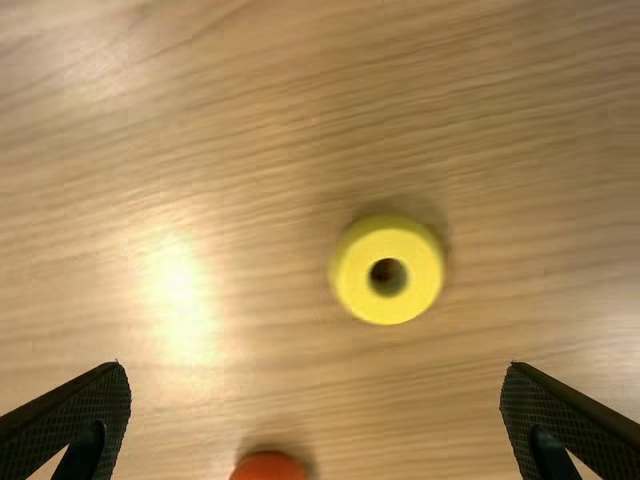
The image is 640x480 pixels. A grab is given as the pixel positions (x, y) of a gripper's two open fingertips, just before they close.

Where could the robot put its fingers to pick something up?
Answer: [[314, 291], [456, 234]]

